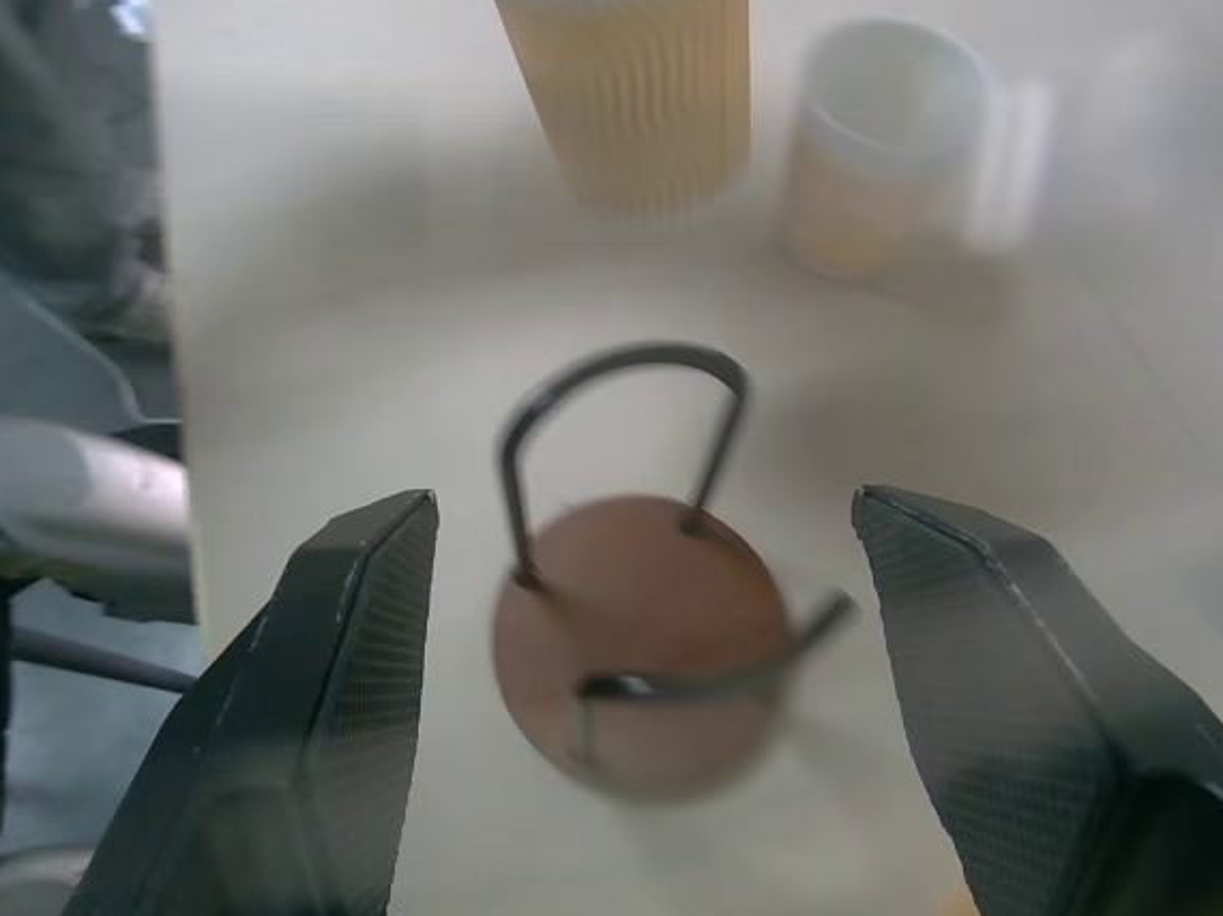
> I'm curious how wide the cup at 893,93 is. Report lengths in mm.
66
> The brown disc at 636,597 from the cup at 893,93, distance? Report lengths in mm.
227
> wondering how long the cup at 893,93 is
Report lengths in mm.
102
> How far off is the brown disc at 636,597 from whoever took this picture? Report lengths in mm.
304
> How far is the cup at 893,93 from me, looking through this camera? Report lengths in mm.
341
